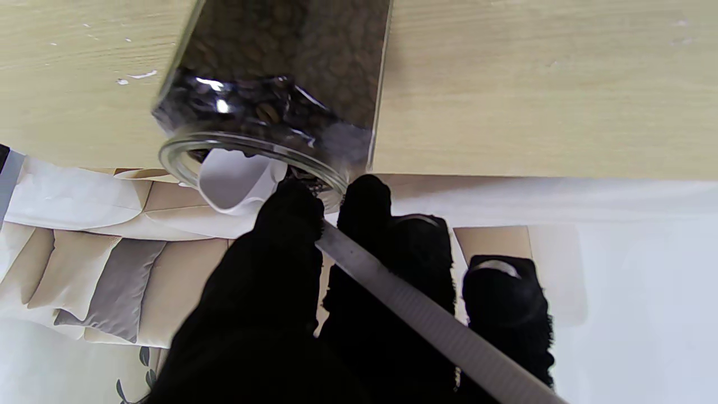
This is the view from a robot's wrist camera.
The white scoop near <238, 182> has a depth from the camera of 135 millimeters.
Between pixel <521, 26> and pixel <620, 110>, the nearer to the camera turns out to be pixel <521, 26>.
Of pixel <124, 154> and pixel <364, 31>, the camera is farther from pixel <124, 154>.
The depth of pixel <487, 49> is 224 millimeters.
